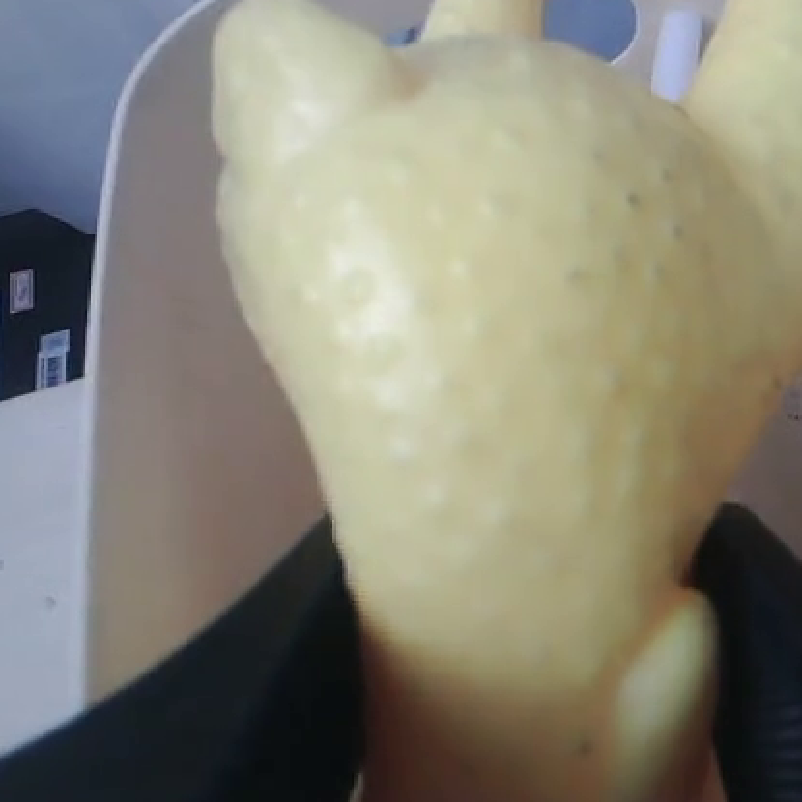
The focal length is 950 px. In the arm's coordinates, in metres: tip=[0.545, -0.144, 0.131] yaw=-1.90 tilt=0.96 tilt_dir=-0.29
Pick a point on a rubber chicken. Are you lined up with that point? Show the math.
Rubber chicken: at (534, 285)
Where the gripper would land if lowered vertically: (547, 567)
Error right in the image ≈ 0.001 m
Error up in the image ≈ 0.004 m
Image right, in the arm's axes = (cos(yaw), sin(yaw)) = (cos(-1.90), sin(-1.90)) = (-0.323, -0.946)
Image up, in the arm's axes = (-sin(yaw), cos(yaw)) = (0.946, -0.323)
Move = error right × image right + error up × image up = 0.001 × (-0.323, -0.946) + 0.004 × (0.946, -0.323) = (0.003, -0.002) m
New position = tip + move = (0.545, -0.144) + (0.003, -0.002) = (0.548, -0.146) m
Length of the move = √(0.003² + (-0.002)²) = 0.004 m
Lined up (within 0.02 m)? 0.004 < 0.02, so yes
